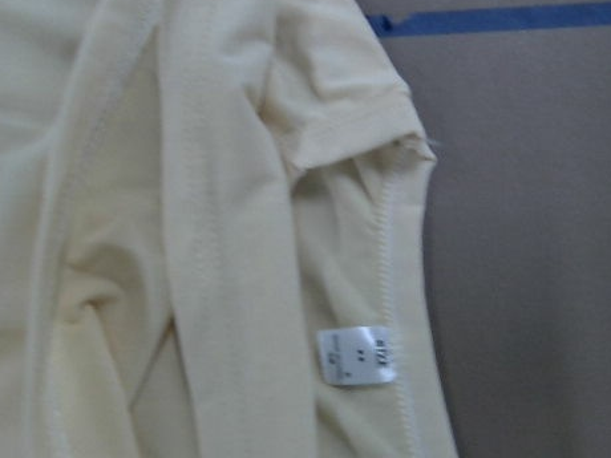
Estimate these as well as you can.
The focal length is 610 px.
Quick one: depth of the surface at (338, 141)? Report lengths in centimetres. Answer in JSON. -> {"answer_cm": 23.1}
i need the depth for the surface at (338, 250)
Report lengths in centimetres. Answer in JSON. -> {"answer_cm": 23.2}
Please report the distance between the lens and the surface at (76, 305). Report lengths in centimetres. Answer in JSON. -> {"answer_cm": 23.1}
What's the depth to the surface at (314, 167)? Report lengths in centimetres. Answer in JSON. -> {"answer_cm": 24.0}
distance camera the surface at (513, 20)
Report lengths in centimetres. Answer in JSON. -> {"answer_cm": 24.5}
